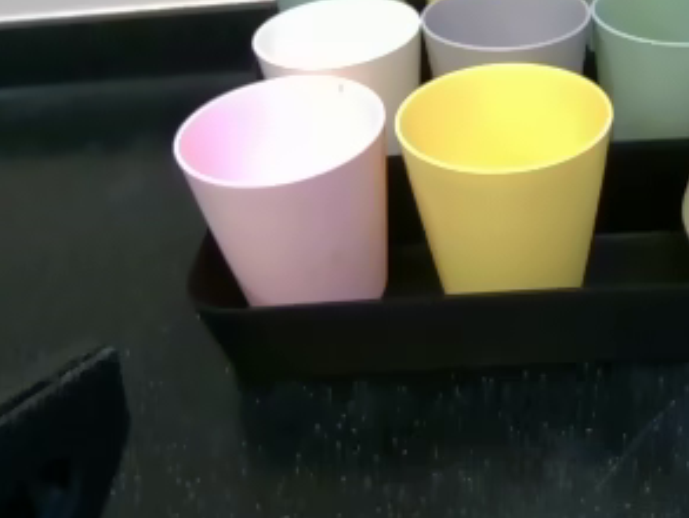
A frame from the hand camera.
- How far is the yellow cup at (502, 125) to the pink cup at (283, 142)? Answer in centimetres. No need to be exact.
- 10 cm
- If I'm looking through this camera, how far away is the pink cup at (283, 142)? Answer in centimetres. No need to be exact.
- 33 cm
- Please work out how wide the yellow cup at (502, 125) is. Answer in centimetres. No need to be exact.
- 7 cm
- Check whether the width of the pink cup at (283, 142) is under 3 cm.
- no
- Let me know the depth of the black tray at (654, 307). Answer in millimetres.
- 280 mm
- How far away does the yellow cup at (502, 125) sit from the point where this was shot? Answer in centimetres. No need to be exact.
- 33 cm
